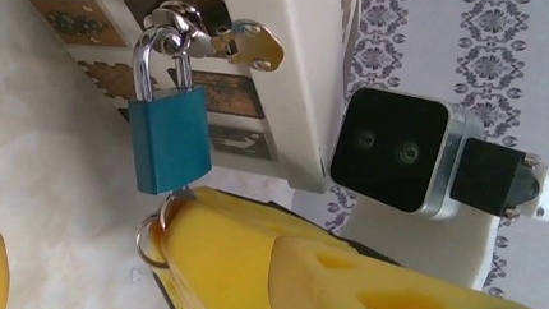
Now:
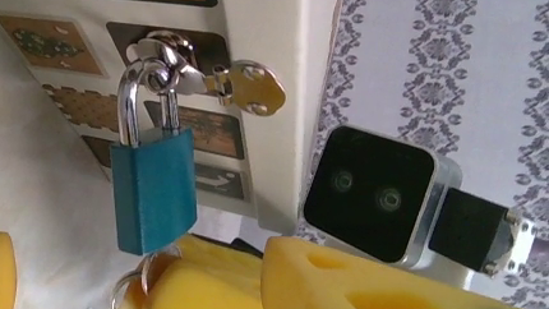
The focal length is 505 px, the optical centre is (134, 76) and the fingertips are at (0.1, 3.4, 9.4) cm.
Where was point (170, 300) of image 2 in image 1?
[185, 234]
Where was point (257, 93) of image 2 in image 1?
[259, 50]
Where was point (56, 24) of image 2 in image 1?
[82, 3]
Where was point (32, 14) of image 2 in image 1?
out of view
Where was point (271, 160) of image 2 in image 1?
[286, 116]
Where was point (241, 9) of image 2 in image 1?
out of view
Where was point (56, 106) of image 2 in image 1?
[92, 81]
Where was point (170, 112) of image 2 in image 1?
[184, 74]
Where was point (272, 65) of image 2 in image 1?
[266, 22]
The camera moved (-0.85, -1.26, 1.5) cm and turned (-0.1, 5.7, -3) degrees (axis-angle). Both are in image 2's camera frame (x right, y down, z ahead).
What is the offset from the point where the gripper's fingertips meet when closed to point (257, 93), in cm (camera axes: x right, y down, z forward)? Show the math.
Same point in image 1: (259, 50)
Lens distortion: small
Without the rotation = (259, 50) rotated by (0.1, -5.7, 3) degrees = (208, 55)
Disparity in x = 208 − 257 = -49 px
Pixels from centre = 208 − 134 = 74 px
Depth = (focal length × move right − pixels from centre × move ahead) ÷ disparity = (505 × (-0.85) − 74 × 1.5) ÷ (-49) = (-429.25 − 111) ÷ (-49) = -540.25 ÷ (-49) = 11.0 cm
Right of the camera = (x − centre x) × depth ÷ focal length = (257 − 134) × 11.0 ÷ 505 = 2.7 cm
Down from the camera = (y − centre y) × depth ÷ focal length = (93 − 76) × 11.0 ÷ 505 = 0.4 cm
Offset = (right, down, depth) − fingertips = (2.7, 0.4, 11.0) − (0.1, 3.4, 9.4) = (2.6, -3.0, 1.6) cm
Would closing now pinch that exact spot? no
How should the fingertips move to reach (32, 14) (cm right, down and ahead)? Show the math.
Same point in image 1: out of view, so can't triangulate
Depth by eye ≈ 12.3 cm
Right of the camera = (x − centre x) × depth ÷ focal length = (32 − 134) × 12.3 ÷ 505 = -2.5 cm
Down from the camera = (y − centre y) × depth ÷ focal length = (14 − 76) × 12.3 ÷ 505 = -1.5 cm
Offset = (right, down, depth) − fingertips = (-2.5, -1.5, 12.3) − (0.1, 3.4, 9.4) = (-2.6, -4.9, 2.9) cm
Would closing now pinch that exact spot? no
